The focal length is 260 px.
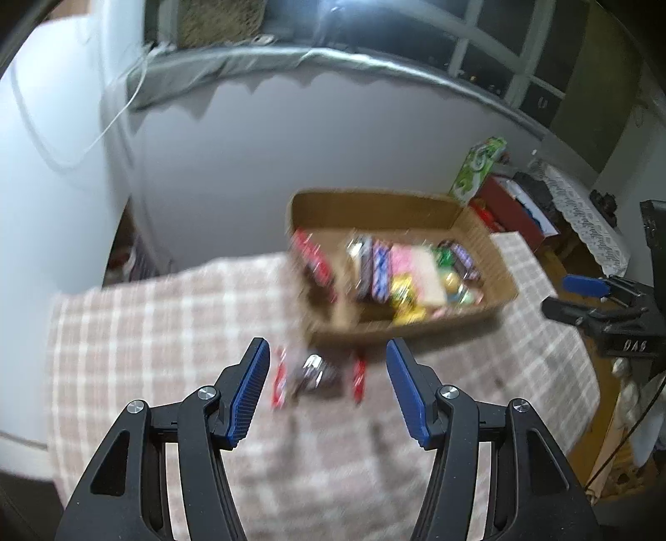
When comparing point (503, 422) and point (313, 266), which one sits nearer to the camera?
point (503, 422)

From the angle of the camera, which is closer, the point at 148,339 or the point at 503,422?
the point at 503,422

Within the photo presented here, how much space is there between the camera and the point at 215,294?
0.838 ft

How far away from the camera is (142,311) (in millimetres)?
226

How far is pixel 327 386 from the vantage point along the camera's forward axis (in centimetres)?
20.1

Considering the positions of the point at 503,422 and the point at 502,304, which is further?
the point at 502,304

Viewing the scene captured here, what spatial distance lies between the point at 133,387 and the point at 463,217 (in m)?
0.46

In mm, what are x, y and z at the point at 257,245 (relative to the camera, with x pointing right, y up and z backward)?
(-239, 107, -846)

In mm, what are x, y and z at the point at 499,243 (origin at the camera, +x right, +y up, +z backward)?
(318, 62, -396)

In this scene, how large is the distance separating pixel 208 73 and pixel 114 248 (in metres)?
0.52

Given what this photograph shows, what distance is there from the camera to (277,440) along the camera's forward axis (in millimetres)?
184

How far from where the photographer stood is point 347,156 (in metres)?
0.67

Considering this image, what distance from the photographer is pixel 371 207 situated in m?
0.31

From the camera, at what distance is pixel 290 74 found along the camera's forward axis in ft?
1.42

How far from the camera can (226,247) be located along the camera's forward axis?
80.3 cm

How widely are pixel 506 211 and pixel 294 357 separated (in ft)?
2.73

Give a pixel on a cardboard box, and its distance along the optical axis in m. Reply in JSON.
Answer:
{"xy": [375, 204], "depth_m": 0.312}

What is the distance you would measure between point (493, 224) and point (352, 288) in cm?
74.9
